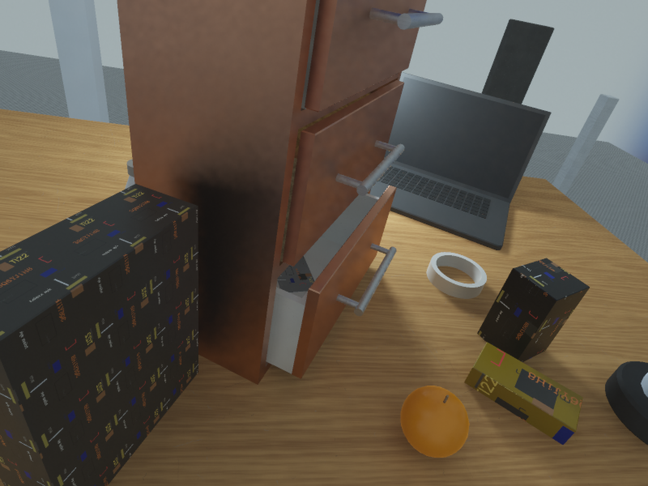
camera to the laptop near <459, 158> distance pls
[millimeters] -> About 984mm.
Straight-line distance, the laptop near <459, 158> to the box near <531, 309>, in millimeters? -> ~565mm
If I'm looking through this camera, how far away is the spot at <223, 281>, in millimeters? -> About 394mm.
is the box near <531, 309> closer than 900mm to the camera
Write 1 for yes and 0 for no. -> 1
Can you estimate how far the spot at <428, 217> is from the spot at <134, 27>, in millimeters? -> The distance is about 647mm.
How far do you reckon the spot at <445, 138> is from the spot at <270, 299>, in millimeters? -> It comes to 758mm.
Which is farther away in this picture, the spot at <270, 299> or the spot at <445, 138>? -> The spot at <445, 138> is more distant.
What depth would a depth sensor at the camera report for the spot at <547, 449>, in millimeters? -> Somewhere near 447mm.
